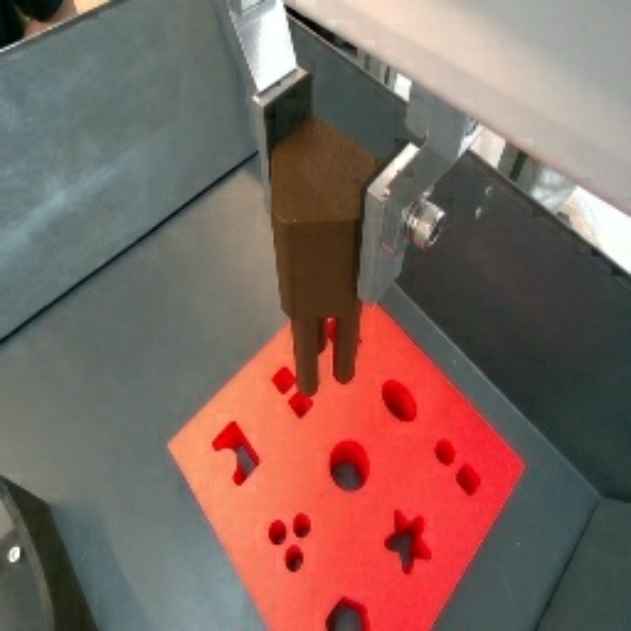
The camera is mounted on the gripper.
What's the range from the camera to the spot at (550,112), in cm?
6.1
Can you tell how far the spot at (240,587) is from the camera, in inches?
13.6
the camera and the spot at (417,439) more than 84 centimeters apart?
Nope.
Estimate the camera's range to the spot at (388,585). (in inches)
11.8
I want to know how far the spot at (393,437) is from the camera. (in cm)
35.2
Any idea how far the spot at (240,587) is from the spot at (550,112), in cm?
36.6
